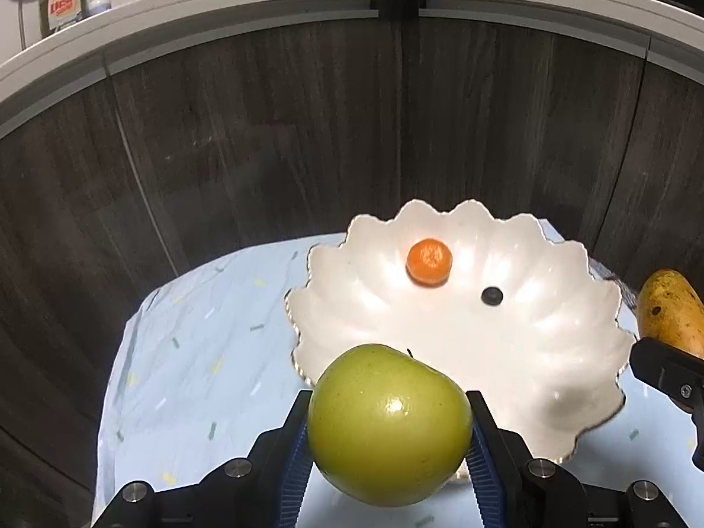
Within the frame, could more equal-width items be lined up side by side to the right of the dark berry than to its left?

no

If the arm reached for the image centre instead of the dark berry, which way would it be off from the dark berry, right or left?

left

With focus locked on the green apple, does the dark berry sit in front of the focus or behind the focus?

behind the focus

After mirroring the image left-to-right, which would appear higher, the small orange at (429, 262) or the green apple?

the small orange

